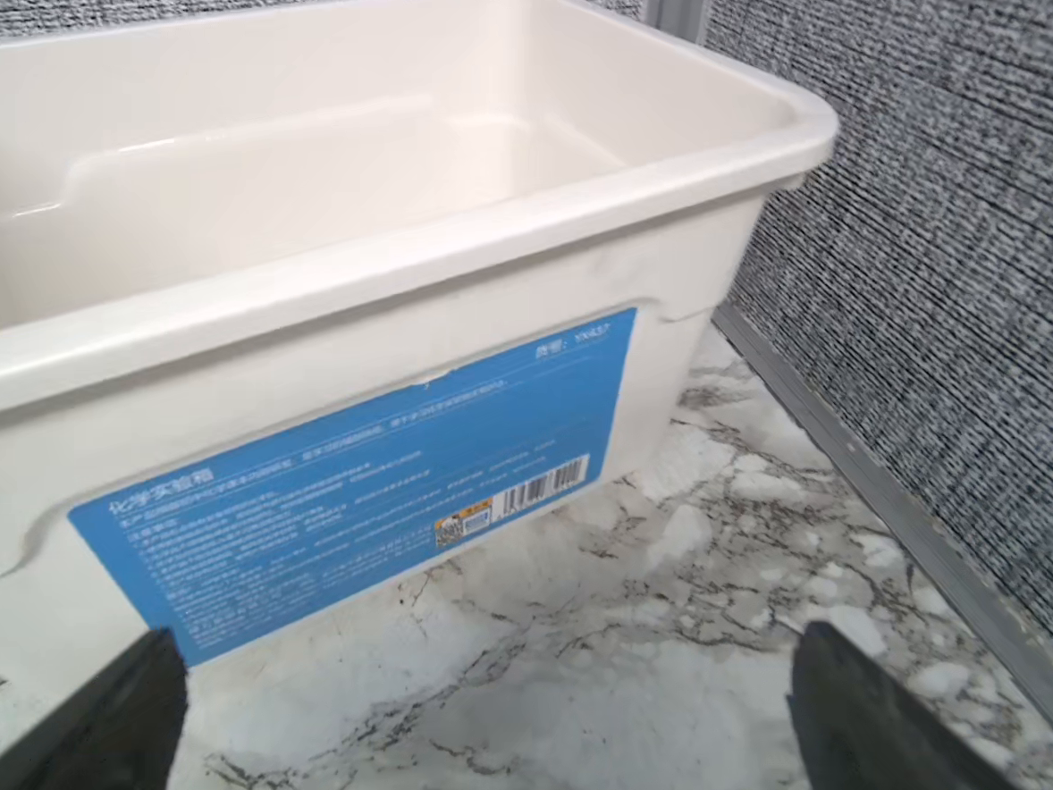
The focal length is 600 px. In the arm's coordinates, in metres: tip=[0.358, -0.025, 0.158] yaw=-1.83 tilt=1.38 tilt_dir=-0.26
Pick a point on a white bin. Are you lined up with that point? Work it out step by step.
White bin: at (296, 291)
Where the gripper would land if lowered straight down: below the image
Gap right in the image ≈ -0.037 m
Gap up in the image ≈ 0.064 m
Image right, in the arm's axes = (cos(yaw), sin(yaw)) = (cos(-1.83), sin(-1.83)) = (-0.256, -0.967)
Image up, in the arm's axes = (-sin(yaw), cos(yaw)) = (0.967, -0.256)
Move = gap right × image right + gap up × image up = -0.037 × (-0.256, -0.967) + 0.064 × (0.967, -0.256) = (0.071, 0.019) m
Goal = tip + move = (0.358, -0.025) + (0.071, 0.019) = (0.429, -0.006) m
Distance to move = √(0.071² + 0.019²) = 0.073 m
Lined up (within 0.02 m)? 0.073 ≥ 0.02, so no
